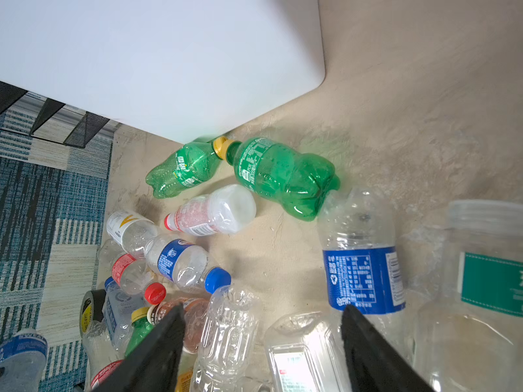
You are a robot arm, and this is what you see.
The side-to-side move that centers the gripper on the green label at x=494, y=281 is 13 cm right.
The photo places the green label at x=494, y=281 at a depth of 12 cm.
